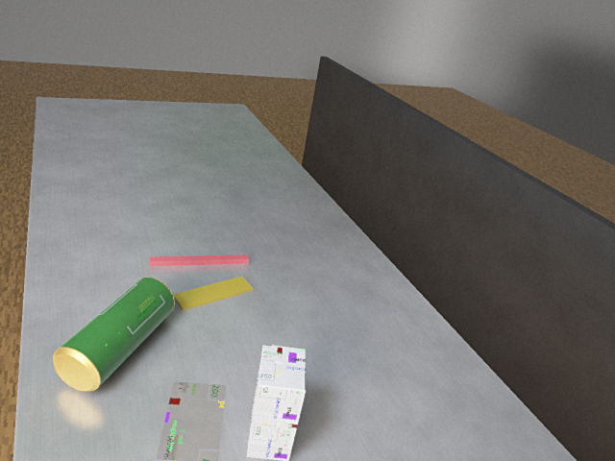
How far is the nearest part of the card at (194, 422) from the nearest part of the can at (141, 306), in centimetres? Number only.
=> 5.4
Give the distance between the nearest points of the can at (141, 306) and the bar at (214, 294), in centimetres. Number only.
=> 2.0
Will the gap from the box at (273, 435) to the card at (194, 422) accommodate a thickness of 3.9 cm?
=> nope
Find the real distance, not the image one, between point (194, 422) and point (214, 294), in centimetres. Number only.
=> 18.9
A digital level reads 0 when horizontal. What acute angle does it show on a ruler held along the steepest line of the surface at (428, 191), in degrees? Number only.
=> 90
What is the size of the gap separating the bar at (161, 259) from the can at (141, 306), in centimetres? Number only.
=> 8.2
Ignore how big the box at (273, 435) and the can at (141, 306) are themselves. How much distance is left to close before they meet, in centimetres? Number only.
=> 13.7
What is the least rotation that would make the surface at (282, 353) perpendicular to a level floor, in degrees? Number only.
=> 90
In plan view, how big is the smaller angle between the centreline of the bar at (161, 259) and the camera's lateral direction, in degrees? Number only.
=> 16
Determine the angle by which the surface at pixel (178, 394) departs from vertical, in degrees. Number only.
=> 90
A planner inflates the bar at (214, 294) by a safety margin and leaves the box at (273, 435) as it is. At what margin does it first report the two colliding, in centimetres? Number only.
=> 16.8
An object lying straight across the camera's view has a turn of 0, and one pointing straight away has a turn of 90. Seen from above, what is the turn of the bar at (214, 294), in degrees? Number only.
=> 35
